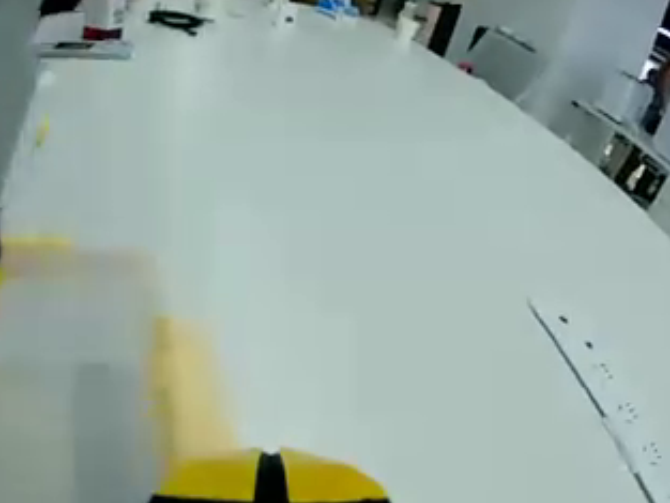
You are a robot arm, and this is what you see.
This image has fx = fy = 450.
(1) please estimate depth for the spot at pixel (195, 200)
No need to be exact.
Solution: about 340 millimeters
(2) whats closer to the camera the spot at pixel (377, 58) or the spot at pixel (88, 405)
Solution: the spot at pixel (88, 405)
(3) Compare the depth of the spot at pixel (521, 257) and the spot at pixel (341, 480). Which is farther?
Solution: the spot at pixel (521, 257)
